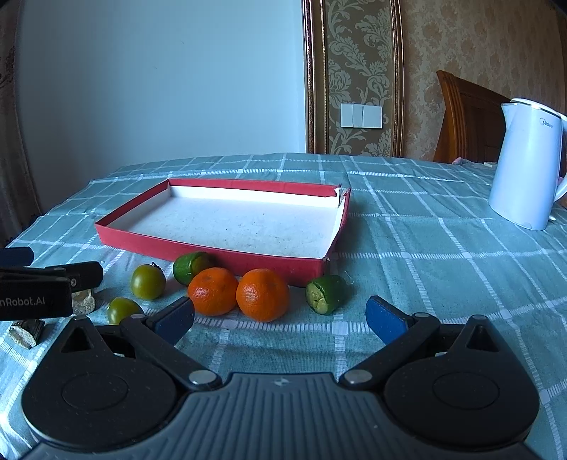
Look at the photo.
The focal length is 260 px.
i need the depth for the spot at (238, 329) Approximately 197 millimeters.
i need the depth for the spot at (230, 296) Approximately 203 millimeters.
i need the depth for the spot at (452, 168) Approximately 607 millimeters.
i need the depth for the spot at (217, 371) Approximately 164 millimeters.
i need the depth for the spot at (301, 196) Approximately 387 millimeters.
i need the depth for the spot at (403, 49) Approximately 743 millimeters.
